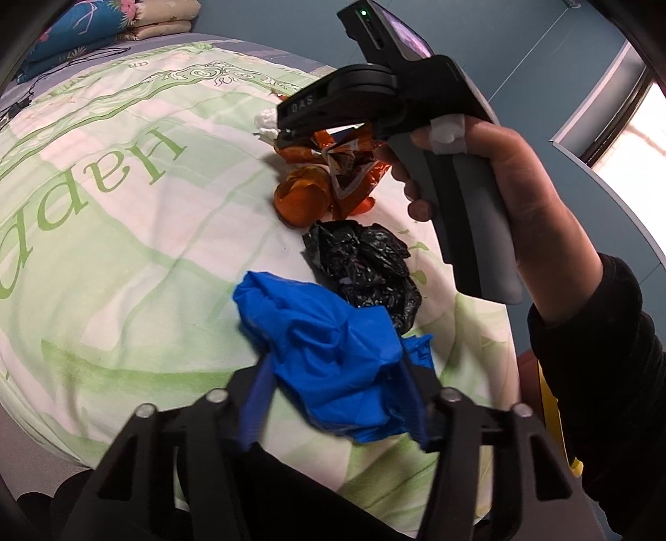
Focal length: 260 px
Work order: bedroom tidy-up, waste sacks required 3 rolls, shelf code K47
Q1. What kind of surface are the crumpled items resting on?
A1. A bed with a patterned sheet

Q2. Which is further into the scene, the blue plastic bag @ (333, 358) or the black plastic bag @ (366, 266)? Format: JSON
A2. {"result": "black plastic bag"}

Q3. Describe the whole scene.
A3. A hand in a dark sleeve holds a black and grey handheld device over a bed covered with a green and white printed sheet. Crumpled blue, black and orange plastic items lie in a row on the bed, and the dark jaws of a gripper reach in from the bottom. Folded bedding sits at the far end, with blue-grey walls and a bright window around it.

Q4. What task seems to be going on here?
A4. Picking up crumpled plastic bags

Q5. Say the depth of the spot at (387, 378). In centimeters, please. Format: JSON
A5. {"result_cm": 10.6}

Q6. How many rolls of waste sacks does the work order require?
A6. 3 rolls

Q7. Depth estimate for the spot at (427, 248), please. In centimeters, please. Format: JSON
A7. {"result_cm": 25.4}

